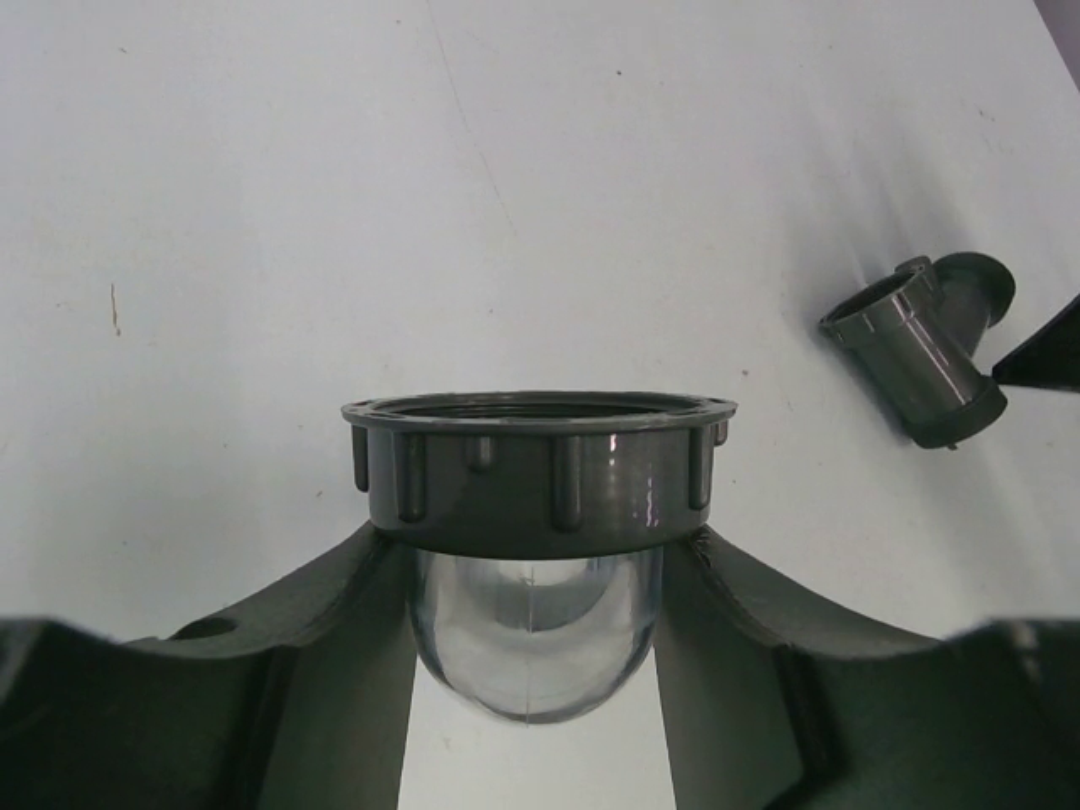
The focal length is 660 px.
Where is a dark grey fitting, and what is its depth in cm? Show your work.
Pixel: (913, 328)
Opposite edges: (893, 273), (1004, 409)
Span in pixels = sqrt((1004 - 893)**2 + (409 - 273)**2) = 176 px
True span ~ 10.7 cm
Distance = focal length * true span / span in pixels = 660 * 10.7 / 176 = 40.1 cm
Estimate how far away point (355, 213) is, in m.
0.351
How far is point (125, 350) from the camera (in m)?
0.291
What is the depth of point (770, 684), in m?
0.070
